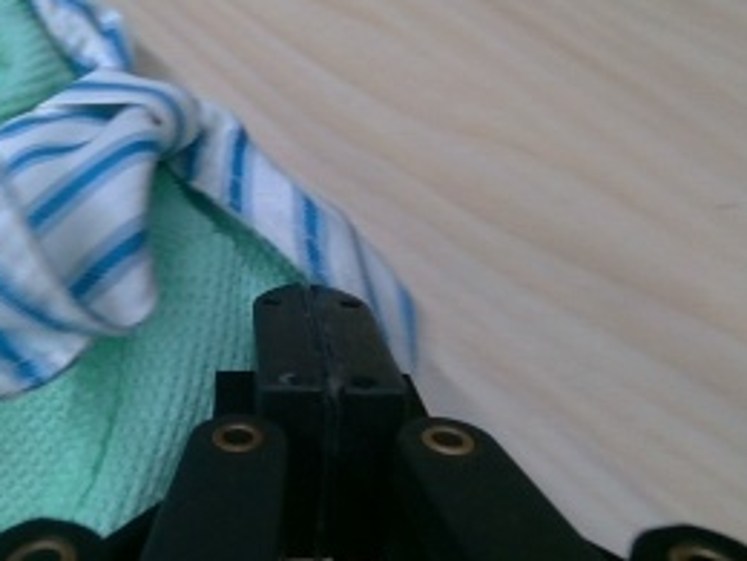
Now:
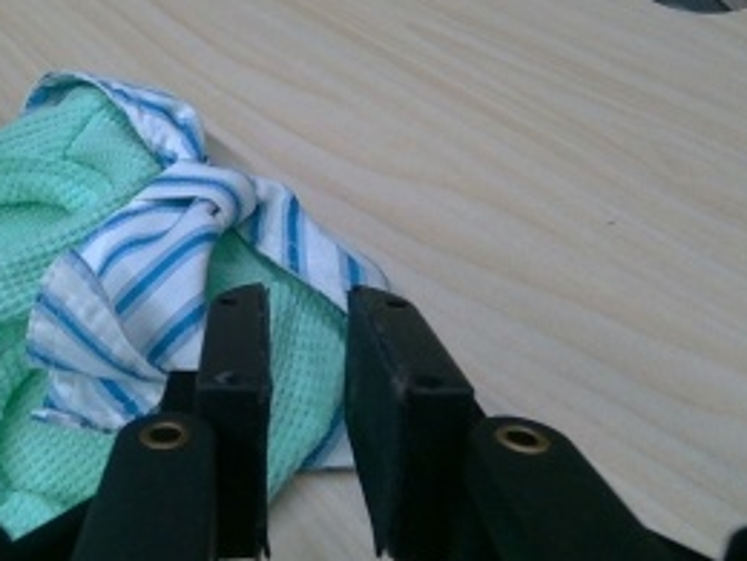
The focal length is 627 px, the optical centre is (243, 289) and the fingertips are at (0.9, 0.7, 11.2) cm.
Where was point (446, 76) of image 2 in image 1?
[521, 3]
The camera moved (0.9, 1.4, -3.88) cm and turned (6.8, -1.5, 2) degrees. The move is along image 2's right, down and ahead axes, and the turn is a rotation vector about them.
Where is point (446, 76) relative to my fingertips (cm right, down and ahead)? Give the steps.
In image 1: (521, 3)
Lens distortion: small
With the camera's turn undone = (521, 3) rotated by (-6.8, 1.5, -2) degrees = (519, 77)
Disparity in x = 519 − 446 = 73 px
Pixels from centre = 519 − 243 = 276 px
Depth = (focal length × move right − pixels from centre × move ahead) / disparity = (627 × 0.9 − 276 × (-3.88)) / 73 = (564.3 − (-1070.88)) / 73 = 1635.18 / 73 = 22.4 cm
Right of the camera = (x − centre x) × depth / focal length = (446 − 243) × 22.4 / 627 = 7.3 cm
Down from the camera = (y − centre y) × depth / focal length = (76 − 289) × 22.4 / 627 = -7.6 cm
Offset = (right, down, depth) − fingertips = (7.3, -7.6, 22.4) − (0.9, 0.7, 11.2) = (6.4, -8.3, 11.2) cm
Between the fingers? no
